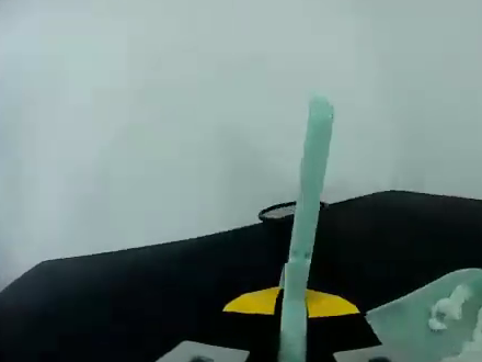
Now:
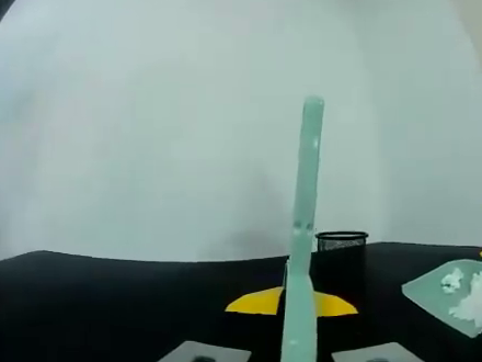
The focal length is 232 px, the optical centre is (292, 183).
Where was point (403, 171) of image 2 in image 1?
[404, 107]
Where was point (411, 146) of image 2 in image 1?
[409, 77]
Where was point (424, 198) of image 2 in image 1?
[431, 138]
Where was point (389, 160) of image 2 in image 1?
[387, 95]
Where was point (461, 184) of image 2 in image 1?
[474, 122]
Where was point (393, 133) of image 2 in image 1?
[388, 63]
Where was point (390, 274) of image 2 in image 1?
[377, 249]
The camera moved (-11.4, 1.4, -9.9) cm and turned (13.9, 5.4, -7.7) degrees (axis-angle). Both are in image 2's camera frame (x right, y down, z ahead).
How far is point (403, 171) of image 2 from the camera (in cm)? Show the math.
In image 1: (404, 107)
Lens distortion: too large to triangulate
Estimated depth ~ 80.5 cm
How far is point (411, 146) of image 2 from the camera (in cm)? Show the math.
In image 1: (409, 77)
Lens distortion: too large to triangulate
Estimated depth ~ 77.0 cm
